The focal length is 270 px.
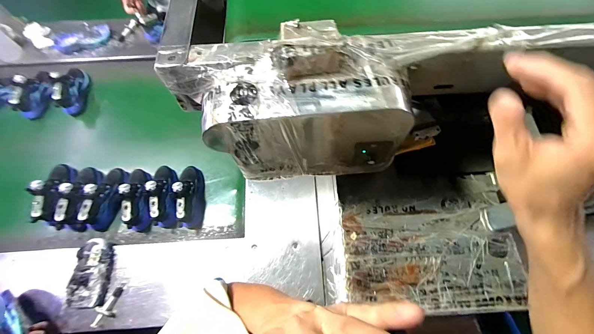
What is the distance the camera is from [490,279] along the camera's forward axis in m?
0.46

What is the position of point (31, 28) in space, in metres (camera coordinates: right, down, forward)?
(-1.117, -0.583, 1.155)

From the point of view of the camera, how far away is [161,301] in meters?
0.85

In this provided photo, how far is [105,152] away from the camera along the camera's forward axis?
4.019 ft

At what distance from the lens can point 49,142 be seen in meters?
1.10

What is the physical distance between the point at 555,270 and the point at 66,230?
123.4 cm

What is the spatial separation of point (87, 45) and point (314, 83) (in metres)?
1.30

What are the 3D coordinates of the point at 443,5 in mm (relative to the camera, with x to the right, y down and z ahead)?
(261, -288, 489)

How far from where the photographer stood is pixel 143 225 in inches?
35.86

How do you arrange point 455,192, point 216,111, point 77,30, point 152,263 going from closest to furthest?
point 216,111, point 455,192, point 152,263, point 77,30

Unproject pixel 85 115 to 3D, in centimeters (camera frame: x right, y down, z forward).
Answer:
(-83.3, -20.2, 108.3)

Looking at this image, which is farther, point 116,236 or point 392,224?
point 116,236

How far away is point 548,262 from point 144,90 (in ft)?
4.56

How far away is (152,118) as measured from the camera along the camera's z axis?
129.3 centimetres

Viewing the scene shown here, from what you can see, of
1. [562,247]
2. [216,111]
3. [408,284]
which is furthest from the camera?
[408,284]

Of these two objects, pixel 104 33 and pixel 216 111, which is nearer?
pixel 216 111

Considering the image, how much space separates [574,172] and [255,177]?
0.41m

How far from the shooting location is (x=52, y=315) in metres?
0.82

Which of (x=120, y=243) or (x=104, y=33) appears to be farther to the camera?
(x=104, y=33)

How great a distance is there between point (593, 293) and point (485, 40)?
296 millimetres

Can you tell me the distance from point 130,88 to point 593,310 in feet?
4.63

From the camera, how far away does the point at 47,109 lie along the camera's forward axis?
1085 millimetres

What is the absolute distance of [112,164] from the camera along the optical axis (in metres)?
1.27
